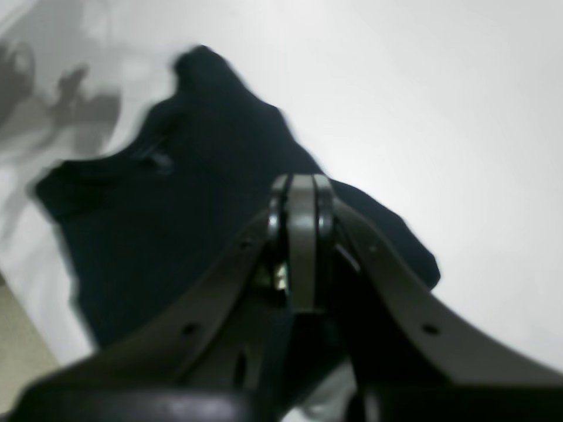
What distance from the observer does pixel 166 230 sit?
0.262 m

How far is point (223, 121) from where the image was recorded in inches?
10.54

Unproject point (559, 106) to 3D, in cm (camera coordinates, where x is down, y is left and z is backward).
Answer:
(-7.5, -19.9, -21.4)

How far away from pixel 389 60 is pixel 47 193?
0.306 metres

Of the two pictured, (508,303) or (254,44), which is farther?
(254,44)

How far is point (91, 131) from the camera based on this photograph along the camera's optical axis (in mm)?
294

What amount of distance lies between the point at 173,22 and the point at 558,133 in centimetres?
32.6

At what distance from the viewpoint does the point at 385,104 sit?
0.793ft

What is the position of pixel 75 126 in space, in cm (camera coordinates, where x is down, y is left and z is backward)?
(-7.5, 18.1, -29.9)

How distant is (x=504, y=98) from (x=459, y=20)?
0.073 m

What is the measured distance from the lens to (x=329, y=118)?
25.0 cm

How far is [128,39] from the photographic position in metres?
0.305

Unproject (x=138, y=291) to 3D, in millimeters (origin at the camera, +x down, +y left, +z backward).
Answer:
(62, 109, -256)

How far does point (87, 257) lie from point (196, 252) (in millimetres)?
97

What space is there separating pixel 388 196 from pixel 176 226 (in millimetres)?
165

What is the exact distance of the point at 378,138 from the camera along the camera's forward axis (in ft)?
0.783

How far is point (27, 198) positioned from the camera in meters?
0.296

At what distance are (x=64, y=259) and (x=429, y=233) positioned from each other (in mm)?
290

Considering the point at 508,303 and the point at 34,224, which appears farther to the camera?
the point at 34,224

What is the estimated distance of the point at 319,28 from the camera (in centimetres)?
26.5

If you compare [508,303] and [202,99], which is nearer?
[508,303]
